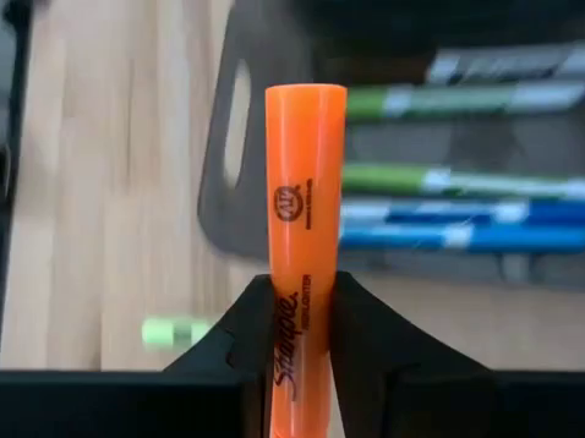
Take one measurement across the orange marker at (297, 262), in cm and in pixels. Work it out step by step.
Physical size ≈ 1.5 cm
Endpoints: (269, 262), (335, 262)
Size in pixels = 335 − 269 = 66 px
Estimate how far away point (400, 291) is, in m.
0.195
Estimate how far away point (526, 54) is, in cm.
19.4
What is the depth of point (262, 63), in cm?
25.6
